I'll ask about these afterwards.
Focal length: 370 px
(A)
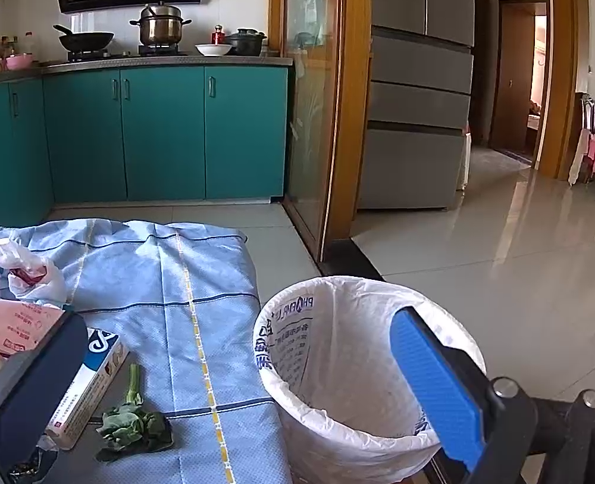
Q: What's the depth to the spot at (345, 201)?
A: 1.61 m
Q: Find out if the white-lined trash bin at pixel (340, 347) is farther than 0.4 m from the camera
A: yes
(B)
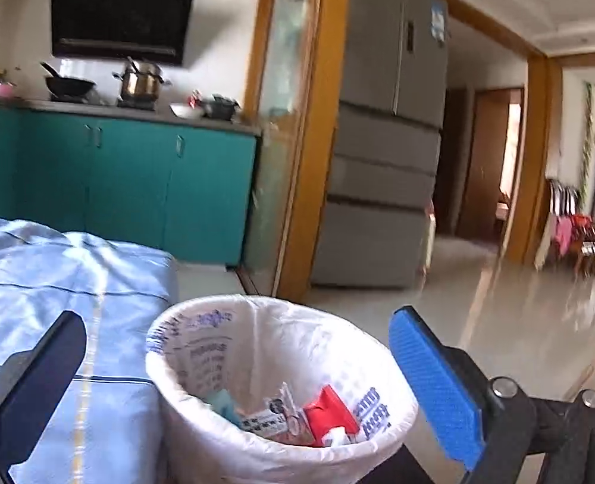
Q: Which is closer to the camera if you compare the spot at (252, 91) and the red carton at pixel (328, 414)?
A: the red carton at pixel (328, 414)
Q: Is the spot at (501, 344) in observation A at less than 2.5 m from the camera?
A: yes
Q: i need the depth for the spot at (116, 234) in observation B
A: 1.74 m
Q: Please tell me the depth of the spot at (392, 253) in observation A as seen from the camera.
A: 1.67 m
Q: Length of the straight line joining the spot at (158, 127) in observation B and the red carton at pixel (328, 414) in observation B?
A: 1.67 m
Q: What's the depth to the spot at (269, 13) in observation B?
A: 1.95 m
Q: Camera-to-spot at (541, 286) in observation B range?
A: 2.88 m
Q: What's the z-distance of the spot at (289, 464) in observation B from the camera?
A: 0.24 m
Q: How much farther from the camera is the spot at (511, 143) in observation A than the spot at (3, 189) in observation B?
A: 3.02 m
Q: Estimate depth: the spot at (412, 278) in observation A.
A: 1.50 m
